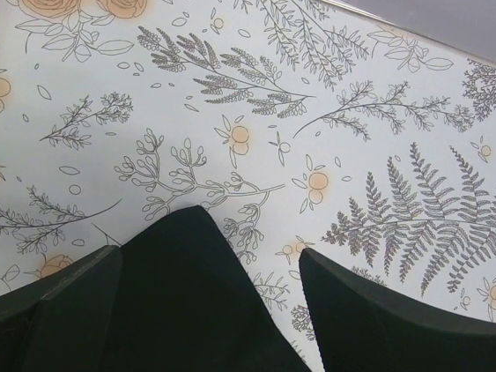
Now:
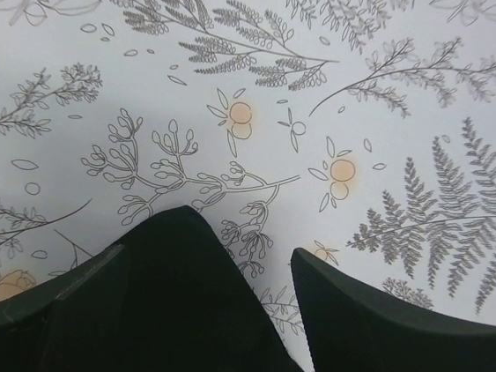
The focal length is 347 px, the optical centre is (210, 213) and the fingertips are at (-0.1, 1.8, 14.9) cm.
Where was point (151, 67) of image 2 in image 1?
[172, 97]
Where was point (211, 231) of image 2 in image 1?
[216, 226]
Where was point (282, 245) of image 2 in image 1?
[271, 239]
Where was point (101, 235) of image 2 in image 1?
[128, 228]
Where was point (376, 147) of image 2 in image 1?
[344, 163]
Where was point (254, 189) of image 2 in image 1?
[249, 194]
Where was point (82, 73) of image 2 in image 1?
[117, 100]
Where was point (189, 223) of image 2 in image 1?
[198, 219]
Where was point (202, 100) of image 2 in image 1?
[210, 123]
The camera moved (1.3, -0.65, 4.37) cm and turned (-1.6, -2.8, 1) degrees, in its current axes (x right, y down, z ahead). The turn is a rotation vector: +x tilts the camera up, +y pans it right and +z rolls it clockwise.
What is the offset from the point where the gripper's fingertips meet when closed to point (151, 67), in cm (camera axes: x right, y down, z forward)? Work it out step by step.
Same point in image 1: (172, 97)
Lens distortion: small
Without the rotation = (172, 97) rotated by (1.6, 2.8, -1) degrees = (187, 87)
Disparity in x = 187 - 151 = 36 px
Pixels from centre = 187 - 210 = -23 px
Depth = (focal length × move right - pixels from centre × move ahead) / disparity = (347 × 1.3 - (-23) × 4.37) / 36 = (451.1 - (-100.51)) / 36 = 551.61 / 36 = 15.3 cm
Right of the camera = (x - centre x) × depth / focal length = (151 - 210) × 15.3 / 347 = -2.6 cm
Down from the camera = (y - centre y) × depth / focal length = (67 - 213) × 15.3 / 347 = -6.4 cm
Offset = (right, down, depth) - fingertips = (-2.6, -6.4, 15.3) - (-0.1, 1.8, 14.9) = (-2.5, -8.2, 0.4) cm
Would the fingertips close on that exact spot? no
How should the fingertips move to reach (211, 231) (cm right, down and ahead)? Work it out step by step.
Same point in image 1: (216, 226)
Lens distortion: small
Without the rotation = (216, 226) rotated by (1.6, 2.8, -1) degrees = (233, 216)
Disparity in x = 233 - 211 = 22 px
Pixels from centre = 233 - 210 = 23 px
Depth = (focal length × move right - pixels from centre × move ahead) / disparity = (347 × 1.3 - 23 × 4.37) / 22 = (451.1 - 100.51) / 22 = 350.59 / 22 = 15.9 cm
Right of the camera = (x - centre x) × depth / focal length = (211 - 210) × 15.9 / 347 = 0.0 cm
Down from the camera = (y - centre y) × depth / focal length = (231 - 213) × 15.9 / 347 = 0.8 cm
Offset = (right, down, depth) - fingertips = (0.0, 0.8, 15.9) - (-0.1, 1.8, 14.9) = (0.1, -1.0, 1.0) cm
Would the fingertips close on that exact spot? maybe
